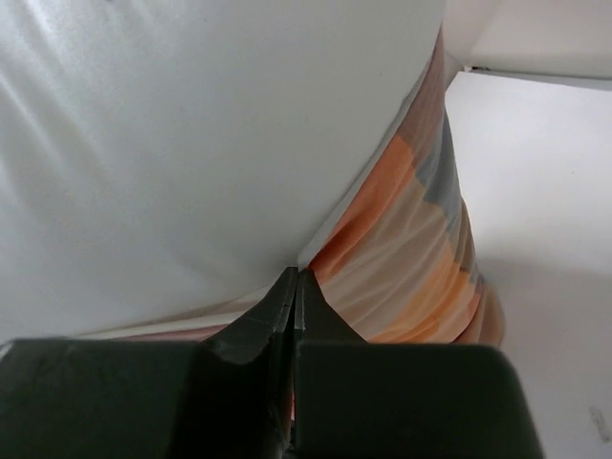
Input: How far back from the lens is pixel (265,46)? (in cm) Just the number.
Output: 12.1
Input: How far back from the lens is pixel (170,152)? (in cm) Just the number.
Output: 13.3
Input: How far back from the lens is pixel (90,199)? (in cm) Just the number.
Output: 14.0
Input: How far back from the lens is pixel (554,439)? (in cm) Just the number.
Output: 37.4
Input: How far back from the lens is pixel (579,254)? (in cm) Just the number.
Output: 42.2
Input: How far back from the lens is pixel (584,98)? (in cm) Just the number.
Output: 48.8
